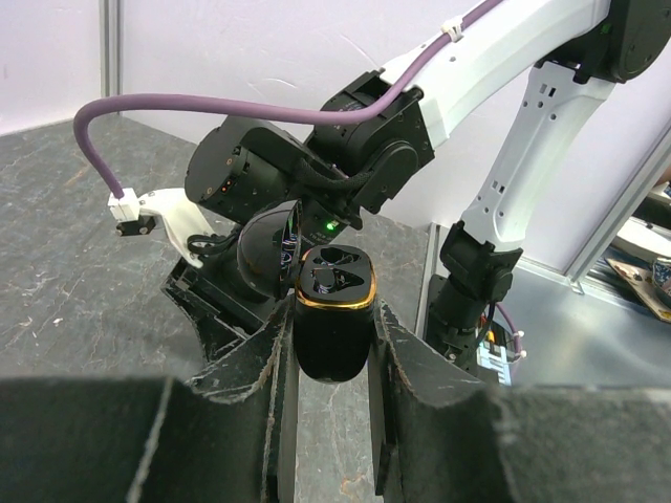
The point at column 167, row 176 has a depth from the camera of 0.687 m.
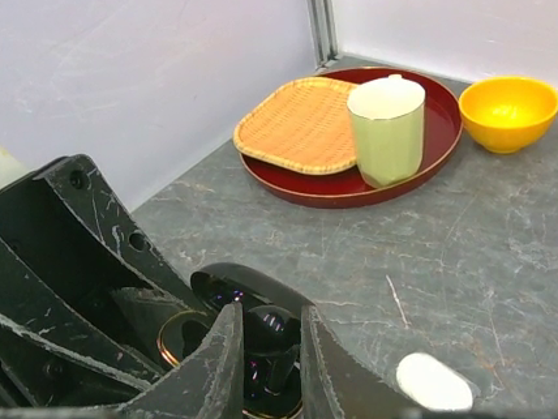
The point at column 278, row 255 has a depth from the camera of 0.580 m.
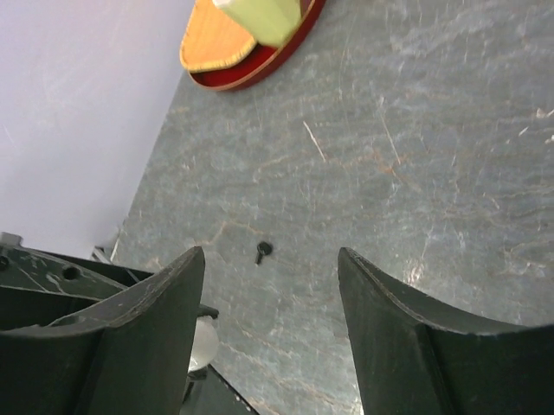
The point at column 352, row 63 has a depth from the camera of 0.405 m.
